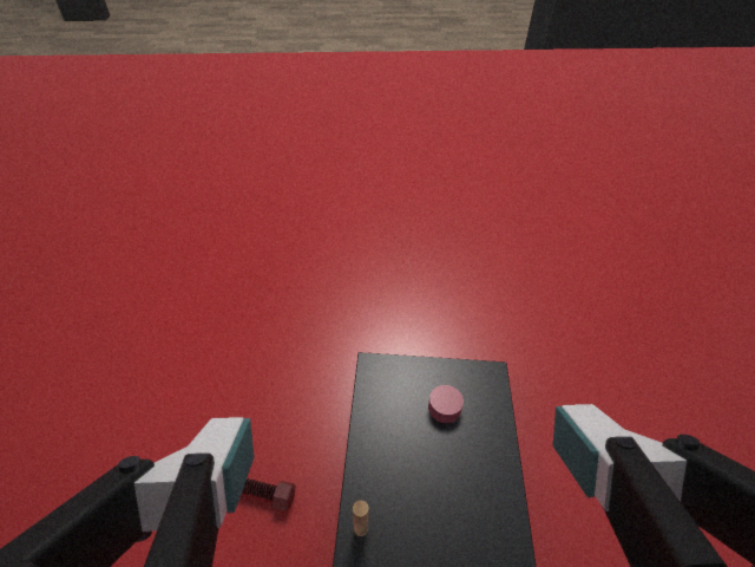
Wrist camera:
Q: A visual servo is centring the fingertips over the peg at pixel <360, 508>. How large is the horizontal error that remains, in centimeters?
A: 1.4
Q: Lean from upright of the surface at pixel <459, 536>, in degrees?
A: 90
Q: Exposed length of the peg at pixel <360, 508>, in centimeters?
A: 2.0
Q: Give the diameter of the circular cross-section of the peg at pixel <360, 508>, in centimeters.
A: 0.5
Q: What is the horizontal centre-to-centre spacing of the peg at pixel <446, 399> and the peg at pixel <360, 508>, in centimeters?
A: 6.1
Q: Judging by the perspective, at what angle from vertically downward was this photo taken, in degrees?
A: 45
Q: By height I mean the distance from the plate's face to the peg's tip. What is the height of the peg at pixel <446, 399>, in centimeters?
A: 0.7
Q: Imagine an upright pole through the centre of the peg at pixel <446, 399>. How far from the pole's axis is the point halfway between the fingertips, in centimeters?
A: 4.8
